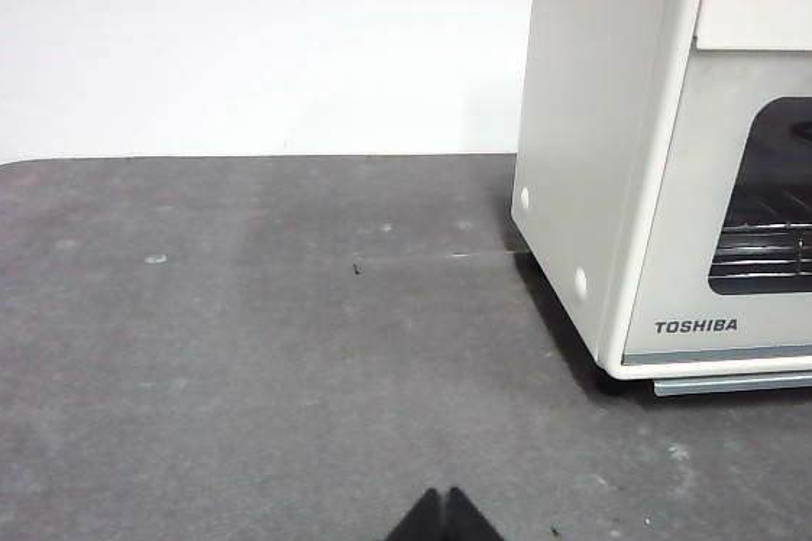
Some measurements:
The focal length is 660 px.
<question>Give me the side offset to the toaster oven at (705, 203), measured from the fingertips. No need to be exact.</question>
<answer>Estimate: 11 centimetres right.</answer>
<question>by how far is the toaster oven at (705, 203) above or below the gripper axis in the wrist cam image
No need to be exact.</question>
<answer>The toaster oven at (705, 203) is 3 centimetres up.</answer>
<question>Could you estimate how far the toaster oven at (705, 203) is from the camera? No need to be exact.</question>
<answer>The depth is 27 centimetres.</answer>
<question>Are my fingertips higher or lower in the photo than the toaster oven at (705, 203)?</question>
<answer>The fingertips are lower in the photo.</answer>
